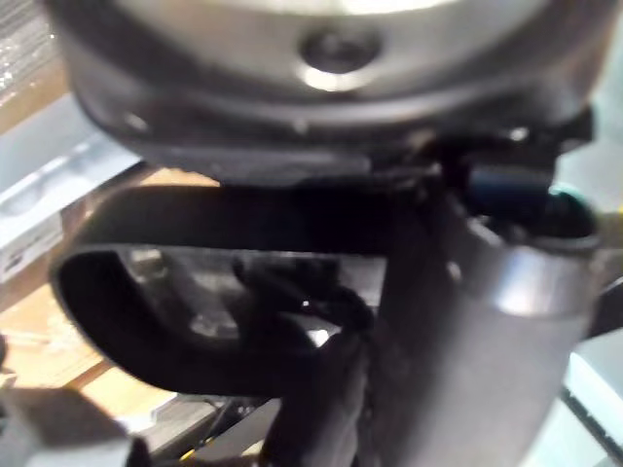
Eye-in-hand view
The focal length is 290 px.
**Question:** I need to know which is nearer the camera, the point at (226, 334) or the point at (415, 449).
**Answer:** The point at (415, 449).

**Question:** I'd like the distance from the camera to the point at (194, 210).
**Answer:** 0.088 m.

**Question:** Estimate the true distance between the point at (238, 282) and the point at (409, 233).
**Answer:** 0.108 m.

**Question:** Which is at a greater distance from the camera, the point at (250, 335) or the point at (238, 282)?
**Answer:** The point at (250, 335).

